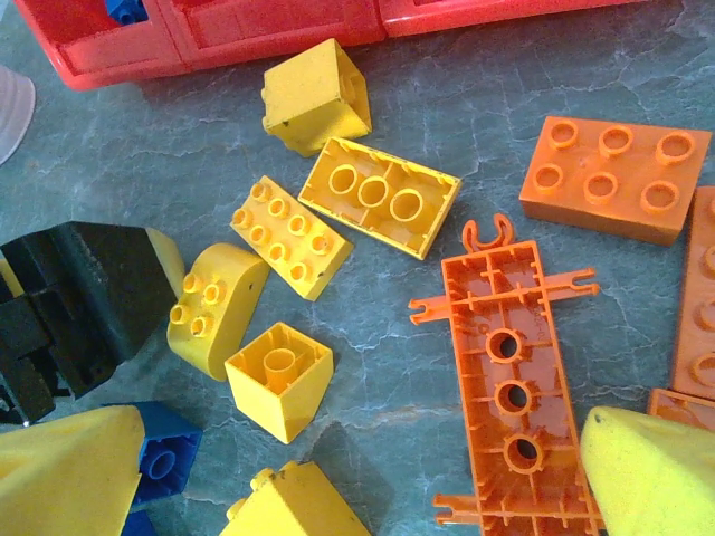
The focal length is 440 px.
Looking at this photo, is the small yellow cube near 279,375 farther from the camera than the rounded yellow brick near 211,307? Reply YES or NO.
NO

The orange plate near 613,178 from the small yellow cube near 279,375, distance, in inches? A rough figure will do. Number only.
5

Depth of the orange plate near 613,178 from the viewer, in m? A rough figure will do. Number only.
0.13

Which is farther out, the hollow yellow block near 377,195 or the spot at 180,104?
spot at 180,104

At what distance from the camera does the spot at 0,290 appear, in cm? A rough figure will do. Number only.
17

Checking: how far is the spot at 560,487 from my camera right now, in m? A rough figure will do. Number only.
0.13

